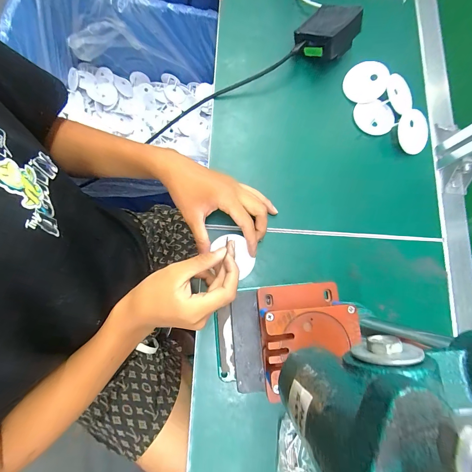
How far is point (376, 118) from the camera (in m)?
0.38
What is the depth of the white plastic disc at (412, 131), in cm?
37.7
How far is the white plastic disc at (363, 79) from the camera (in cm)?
39.1
